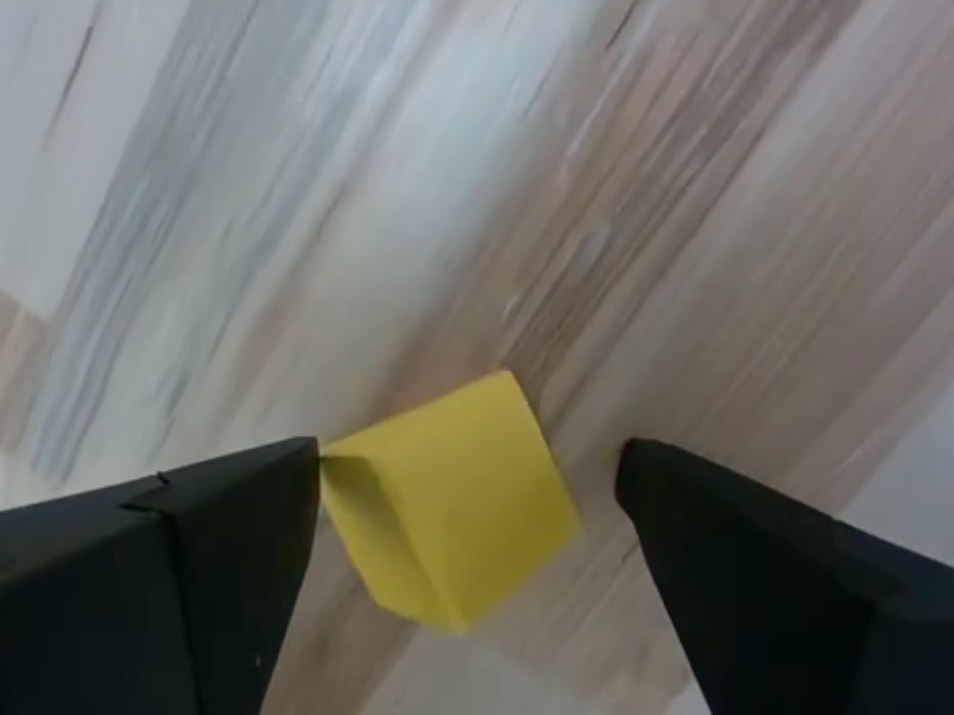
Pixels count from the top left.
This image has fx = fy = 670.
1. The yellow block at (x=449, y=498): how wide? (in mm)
Roughly 40 millimeters.
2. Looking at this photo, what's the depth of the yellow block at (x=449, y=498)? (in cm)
10.8 centimeters, roughly.
